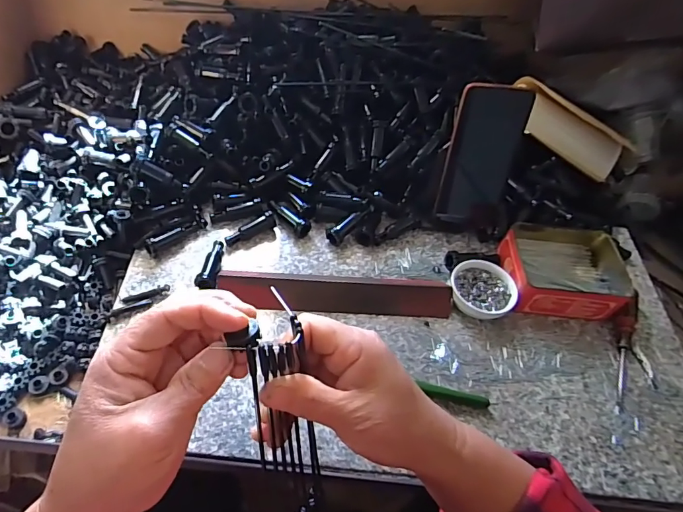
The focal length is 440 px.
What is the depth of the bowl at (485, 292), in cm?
50.6
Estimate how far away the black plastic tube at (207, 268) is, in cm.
51.1
